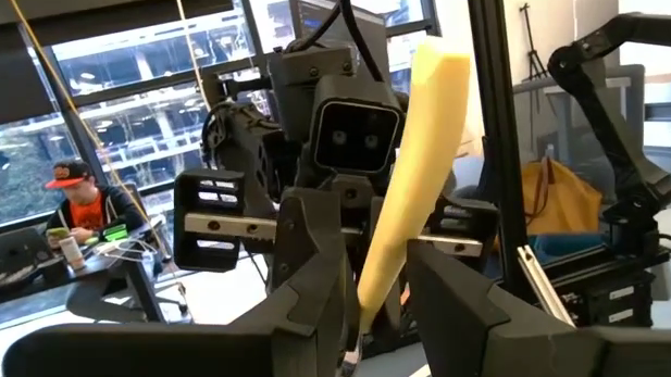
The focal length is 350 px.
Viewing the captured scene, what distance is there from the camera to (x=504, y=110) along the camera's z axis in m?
0.488

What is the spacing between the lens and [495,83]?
0.483 m

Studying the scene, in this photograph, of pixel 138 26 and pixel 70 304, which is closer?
pixel 70 304

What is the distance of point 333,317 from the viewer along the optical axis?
7.4cm

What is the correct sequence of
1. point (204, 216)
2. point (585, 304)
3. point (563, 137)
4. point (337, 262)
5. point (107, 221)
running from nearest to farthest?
point (337, 262), point (204, 216), point (585, 304), point (563, 137), point (107, 221)

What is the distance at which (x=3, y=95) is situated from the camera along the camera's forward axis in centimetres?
271.7

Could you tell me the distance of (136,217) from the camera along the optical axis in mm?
2304

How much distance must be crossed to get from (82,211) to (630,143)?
2738mm

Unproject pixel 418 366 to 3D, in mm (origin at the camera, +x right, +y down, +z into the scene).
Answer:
(120, 260, 506)

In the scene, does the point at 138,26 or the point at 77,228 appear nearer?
the point at 77,228

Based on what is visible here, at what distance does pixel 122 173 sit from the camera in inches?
121.87

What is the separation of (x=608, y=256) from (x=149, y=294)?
2242 millimetres

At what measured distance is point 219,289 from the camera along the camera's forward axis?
288.9 centimetres

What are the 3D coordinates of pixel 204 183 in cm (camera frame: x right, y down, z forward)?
(-6.7, -0.3, 18.2)

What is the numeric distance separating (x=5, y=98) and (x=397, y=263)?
370.8 cm

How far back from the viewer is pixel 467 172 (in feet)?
3.592

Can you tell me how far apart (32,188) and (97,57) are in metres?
1.197

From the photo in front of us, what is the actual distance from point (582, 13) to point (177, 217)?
4.183 meters

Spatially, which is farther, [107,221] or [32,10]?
[32,10]

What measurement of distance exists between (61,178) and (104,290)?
0.746 meters

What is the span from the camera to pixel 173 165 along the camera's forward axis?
317.8cm

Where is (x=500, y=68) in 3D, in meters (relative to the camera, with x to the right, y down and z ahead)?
(0.227, -0.164, 0.477)

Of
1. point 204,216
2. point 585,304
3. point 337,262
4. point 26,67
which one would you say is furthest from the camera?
point 26,67
